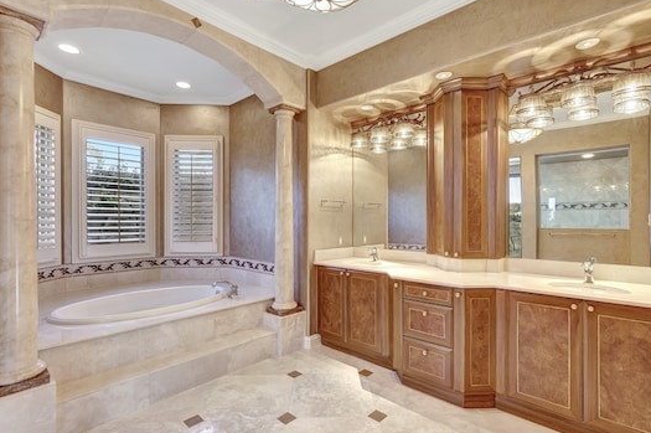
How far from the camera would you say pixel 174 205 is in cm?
445

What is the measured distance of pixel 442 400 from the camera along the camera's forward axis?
2.35 m

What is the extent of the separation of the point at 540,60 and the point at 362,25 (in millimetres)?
1410

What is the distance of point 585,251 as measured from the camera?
7.90 ft

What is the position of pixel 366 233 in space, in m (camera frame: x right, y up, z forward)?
(0.50, -0.21, 3.82)

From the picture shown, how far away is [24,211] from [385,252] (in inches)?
118

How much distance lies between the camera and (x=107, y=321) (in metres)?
2.66

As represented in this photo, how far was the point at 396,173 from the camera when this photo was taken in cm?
356

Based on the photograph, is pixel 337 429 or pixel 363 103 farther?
pixel 363 103

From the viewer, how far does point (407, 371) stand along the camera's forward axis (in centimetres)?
258

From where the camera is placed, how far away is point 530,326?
207cm

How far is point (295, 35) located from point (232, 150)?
2001 mm

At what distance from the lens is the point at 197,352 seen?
274cm

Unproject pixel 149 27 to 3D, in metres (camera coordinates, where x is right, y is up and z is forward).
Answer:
(-1.29, 1.39, 2.48)

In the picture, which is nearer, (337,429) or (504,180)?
(337,429)

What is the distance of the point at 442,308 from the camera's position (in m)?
2.38

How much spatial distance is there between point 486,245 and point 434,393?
1.27m

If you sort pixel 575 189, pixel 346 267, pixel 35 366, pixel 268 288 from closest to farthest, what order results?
pixel 35 366 < pixel 575 189 < pixel 346 267 < pixel 268 288

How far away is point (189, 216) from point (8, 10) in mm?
2841

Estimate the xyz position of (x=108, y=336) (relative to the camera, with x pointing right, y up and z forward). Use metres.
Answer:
(-1.61, -0.90, 2.42)

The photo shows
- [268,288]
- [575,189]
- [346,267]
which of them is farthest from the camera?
[268,288]

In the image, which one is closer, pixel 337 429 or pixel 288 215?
pixel 337 429

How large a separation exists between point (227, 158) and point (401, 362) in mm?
3432
